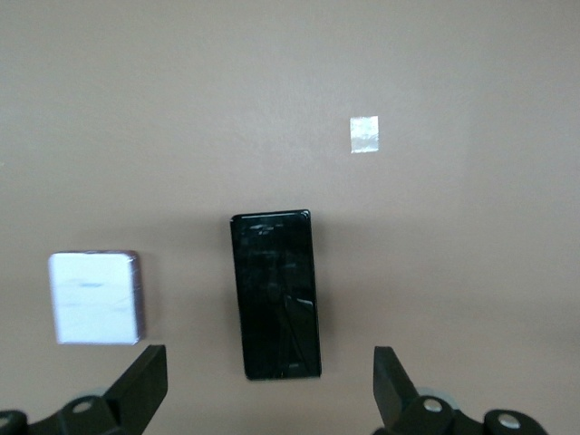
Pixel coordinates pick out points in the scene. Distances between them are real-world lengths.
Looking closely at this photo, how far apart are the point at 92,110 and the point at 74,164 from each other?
5.1 centimetres

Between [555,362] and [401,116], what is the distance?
0.277 metres

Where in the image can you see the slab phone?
[275,295]

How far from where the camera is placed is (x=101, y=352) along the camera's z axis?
1.109 feet

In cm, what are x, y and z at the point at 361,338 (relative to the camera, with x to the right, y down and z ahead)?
(6.5, 11.1, 33.2)

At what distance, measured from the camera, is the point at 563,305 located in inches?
12.83

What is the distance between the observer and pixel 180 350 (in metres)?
0.336

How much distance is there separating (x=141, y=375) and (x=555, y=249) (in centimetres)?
35.3

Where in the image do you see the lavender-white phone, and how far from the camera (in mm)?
(94,297), 317 mm

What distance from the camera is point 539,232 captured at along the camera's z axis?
31.7cm

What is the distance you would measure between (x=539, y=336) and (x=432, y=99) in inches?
9.64

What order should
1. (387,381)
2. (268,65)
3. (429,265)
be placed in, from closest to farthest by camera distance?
(387,381) < (268,65) < (429,265)

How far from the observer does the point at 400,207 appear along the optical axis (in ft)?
1.034

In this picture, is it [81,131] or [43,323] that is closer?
[81,131]

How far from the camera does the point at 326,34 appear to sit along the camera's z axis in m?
0.295

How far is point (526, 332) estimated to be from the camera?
330 mm

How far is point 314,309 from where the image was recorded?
1.029 ft

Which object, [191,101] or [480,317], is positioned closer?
[191,101]

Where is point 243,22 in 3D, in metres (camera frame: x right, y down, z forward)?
(-0.042, -0.168, 0.294)
